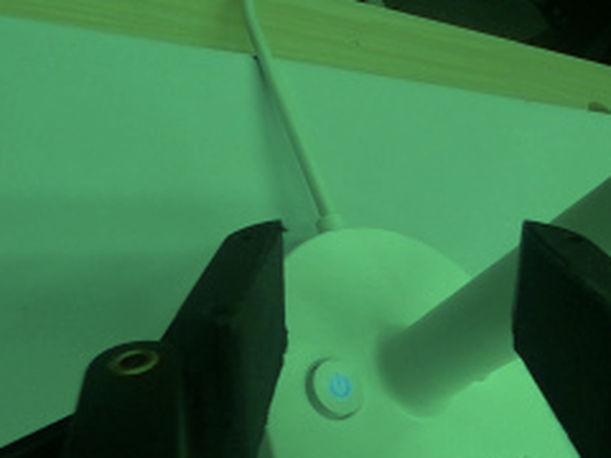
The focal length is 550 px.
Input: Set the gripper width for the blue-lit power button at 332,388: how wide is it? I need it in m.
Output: 0.016 meters
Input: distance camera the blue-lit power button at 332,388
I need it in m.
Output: 0.143 meters
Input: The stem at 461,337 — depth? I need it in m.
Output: 0.133 meters
